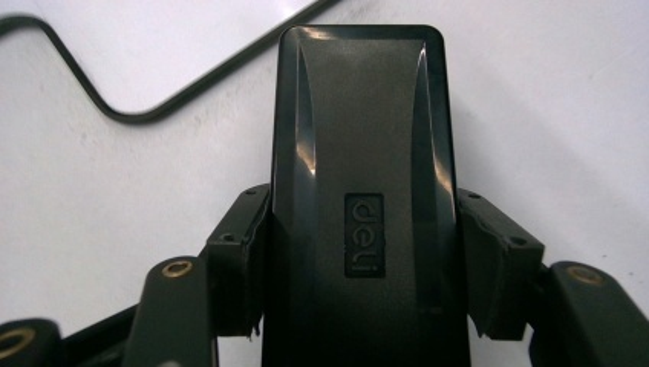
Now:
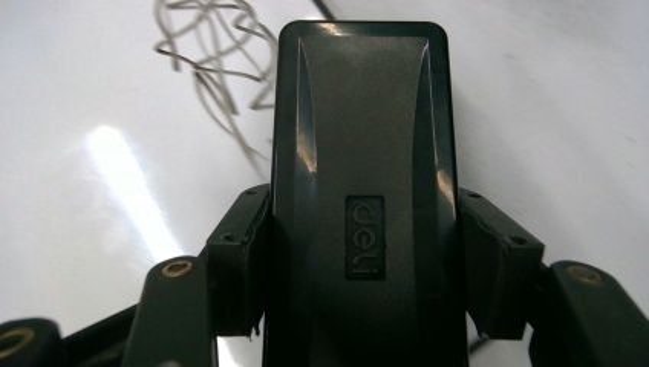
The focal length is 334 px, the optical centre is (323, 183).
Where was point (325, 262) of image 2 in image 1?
moved
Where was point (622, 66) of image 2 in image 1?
out of view
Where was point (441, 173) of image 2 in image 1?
moved
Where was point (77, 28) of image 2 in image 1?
out of view
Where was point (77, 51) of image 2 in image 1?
out of view
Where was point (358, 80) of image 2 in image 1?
moved
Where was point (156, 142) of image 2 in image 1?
out of view
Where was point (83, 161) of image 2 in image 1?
out of view
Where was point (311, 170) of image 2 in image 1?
moved
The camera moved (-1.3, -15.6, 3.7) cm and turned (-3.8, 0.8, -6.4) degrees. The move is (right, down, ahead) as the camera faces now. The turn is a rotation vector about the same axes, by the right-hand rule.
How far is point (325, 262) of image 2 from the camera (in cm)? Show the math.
Match in image 1: it moved, so can't triangulate
Depth by eye ~ 7.4 cm
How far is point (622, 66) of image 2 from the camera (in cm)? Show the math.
Match in image 1: out of view, so can't triangulate
Depth by eye ~ 13.2 cm
